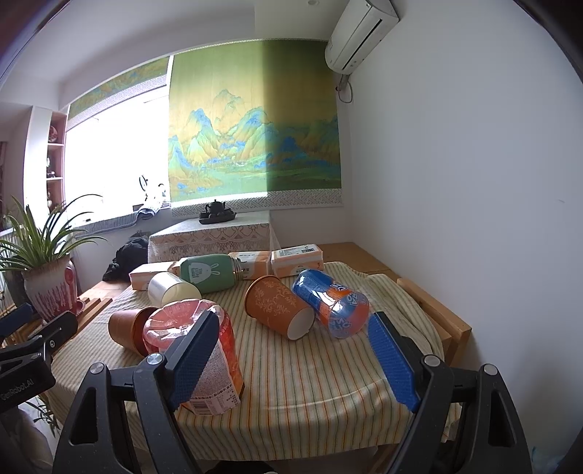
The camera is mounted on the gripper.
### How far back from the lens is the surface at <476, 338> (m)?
0.60m

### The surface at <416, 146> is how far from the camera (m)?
0.89m

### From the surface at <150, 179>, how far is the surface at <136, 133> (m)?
0.63m

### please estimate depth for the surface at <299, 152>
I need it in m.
1.71m

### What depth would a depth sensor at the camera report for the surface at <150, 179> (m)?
2.19m

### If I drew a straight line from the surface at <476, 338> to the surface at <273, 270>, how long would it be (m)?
0.81m

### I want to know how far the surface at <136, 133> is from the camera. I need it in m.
1.89m

